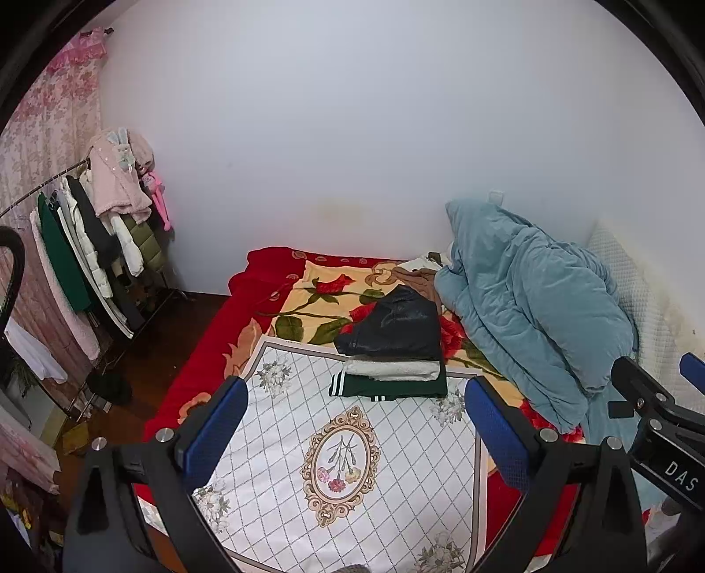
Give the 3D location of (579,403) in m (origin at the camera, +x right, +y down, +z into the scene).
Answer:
(0.836, 0.389, 0.713)

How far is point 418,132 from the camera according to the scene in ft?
3.465

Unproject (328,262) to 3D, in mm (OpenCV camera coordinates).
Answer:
(-164, -209, 1502)

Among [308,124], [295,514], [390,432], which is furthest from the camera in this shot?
[308,124]

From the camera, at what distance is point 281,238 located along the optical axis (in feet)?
5.090

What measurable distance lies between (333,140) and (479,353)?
1.180 metres

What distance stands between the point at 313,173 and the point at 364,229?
1.362 feet

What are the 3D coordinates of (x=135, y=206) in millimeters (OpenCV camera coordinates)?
(-1354, -568, 1155)

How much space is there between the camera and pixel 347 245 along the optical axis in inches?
60.44

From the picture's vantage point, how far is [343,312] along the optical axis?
3.841 feet

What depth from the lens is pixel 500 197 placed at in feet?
3.983

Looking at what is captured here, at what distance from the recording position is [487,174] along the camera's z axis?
113.7 centimetres

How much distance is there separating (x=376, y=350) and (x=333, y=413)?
0.245 metres

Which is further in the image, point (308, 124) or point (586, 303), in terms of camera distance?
point (308, 124)

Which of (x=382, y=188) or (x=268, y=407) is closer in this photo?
(x=268, y=407)

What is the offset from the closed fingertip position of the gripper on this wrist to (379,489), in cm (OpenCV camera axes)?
(6.1, 50.4, 50.1)

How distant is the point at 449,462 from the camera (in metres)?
0.689

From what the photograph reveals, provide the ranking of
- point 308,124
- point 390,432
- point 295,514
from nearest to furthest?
point 295,514
point 390,432
point 308,124

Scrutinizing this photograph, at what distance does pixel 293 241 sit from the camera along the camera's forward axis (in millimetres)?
1550

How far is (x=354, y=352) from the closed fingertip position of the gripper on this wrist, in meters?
0.688

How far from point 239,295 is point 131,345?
1.242 m

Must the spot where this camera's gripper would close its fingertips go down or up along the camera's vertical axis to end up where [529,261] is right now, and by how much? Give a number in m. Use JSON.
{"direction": "up", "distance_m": 0.189}

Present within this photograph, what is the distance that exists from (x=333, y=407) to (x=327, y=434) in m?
0.097

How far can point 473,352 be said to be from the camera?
1057 mm

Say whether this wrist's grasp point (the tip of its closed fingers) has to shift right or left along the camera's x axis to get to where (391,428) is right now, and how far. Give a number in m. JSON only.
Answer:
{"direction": "right", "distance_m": 0.106}

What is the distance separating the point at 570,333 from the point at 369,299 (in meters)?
0.869

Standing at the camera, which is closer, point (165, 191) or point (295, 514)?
point (295, 514)
